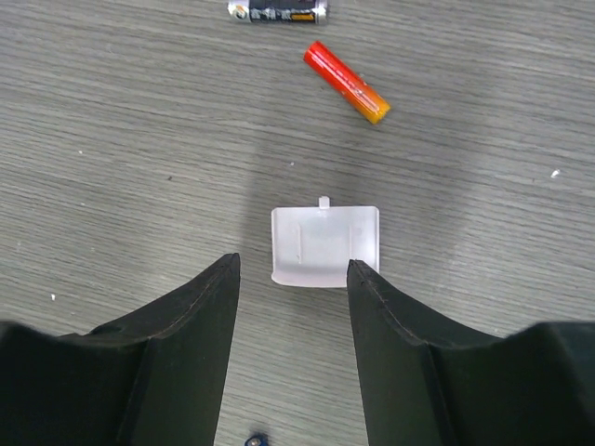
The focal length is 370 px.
What's the length of the vector from the point at (134, 215) to the point at (228, 264)? I need it in millimetres. 75
Check: the point at (516, 136) nearer than 70 mm to camera? No.
At which pixel can you see the red-and-orange battery, and how far away, in millimetres? If it isn't there, say skip. (346, 83), 150 mm
Point to the white battery cover, then give the depth in millimetres. If it isn't there, say skip. (325, 245), 167 mm
